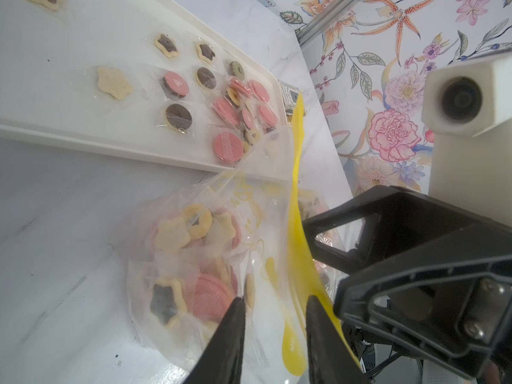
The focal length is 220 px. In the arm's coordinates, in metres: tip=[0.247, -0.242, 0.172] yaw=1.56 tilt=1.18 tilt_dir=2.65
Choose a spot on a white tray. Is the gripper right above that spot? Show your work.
White tray: at (33, 45)
Spot straight below the gripper: (277, 309)
Error right in the picture ≈ -0.137 m
Error up in the picture ≈ 0.183 m
Picture right, in the arm's axes = (cos(yaw), sin(yaw)) = (cos(1.56), sin(1.56)) = (0.011, 1.000)
Picture up, in the arm's axes = (-sin(yaw), cos(yaw)) = (-1.000, 0.011)
Move = error right * picture right + error up * picture up = -0.137 * (0.011, 1.000) + 0.183 * (-1.000, 0.011) = (-0.185, -0.135) m
New position = tip + move = (0.247, -0.242) + (-0.185, -0.135) = (0.062, -0.377) m
Distance to move = sqrt((-0.185)^2 + (-0.135)^2) = 0.229 m
Lined up (within 0.02 m)? 0.229 >= 0.02, so no
